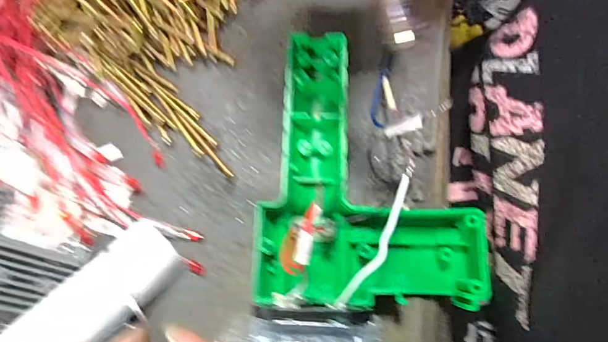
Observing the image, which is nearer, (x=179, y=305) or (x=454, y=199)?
(x=179, y=305)

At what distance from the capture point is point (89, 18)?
9.96 inches

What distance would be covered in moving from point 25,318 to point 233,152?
13.3cm

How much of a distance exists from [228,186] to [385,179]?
0.096m

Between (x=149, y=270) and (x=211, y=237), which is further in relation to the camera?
(x=211, y=237)

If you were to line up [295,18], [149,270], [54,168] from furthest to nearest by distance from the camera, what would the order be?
[295,18] → [54,168] → [149,270]

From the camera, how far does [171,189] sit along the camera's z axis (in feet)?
0.797

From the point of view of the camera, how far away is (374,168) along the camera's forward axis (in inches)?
9.63

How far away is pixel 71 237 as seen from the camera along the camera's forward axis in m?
0.232

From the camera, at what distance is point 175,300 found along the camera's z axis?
0.221m

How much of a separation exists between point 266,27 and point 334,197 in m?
0.133

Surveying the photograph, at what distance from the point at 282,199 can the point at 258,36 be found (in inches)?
4.89

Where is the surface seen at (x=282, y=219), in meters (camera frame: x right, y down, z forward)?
(-0.012, 0.027, 0.220)

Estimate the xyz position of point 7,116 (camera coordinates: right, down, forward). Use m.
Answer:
(-0.180, -0.033, 0.240)

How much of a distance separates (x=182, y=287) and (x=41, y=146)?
0.119 m

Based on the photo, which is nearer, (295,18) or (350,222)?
(350,222)

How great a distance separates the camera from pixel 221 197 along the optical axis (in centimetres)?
24.0

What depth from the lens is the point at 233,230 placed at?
0.234 meters

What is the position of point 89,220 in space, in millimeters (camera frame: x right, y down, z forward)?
(-126, 29, 233)

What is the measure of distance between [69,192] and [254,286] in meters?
0.127

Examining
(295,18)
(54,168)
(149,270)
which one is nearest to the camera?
(149,270)

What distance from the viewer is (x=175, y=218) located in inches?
9.37

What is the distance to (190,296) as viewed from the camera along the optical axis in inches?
8.80
